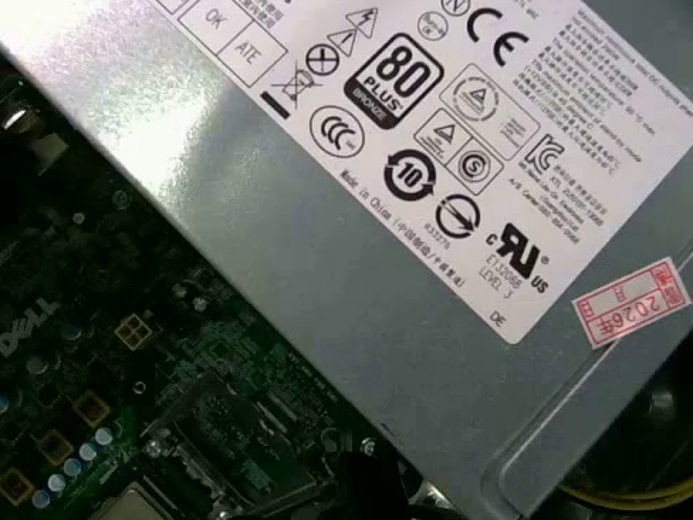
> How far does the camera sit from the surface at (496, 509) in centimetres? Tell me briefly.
Roughly 7.1 centimeters.
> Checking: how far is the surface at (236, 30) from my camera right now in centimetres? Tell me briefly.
Depth: 7.4 centimeters.
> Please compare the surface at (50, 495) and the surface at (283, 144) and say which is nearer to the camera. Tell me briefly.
The surface at (283, 144) is the nearer one.
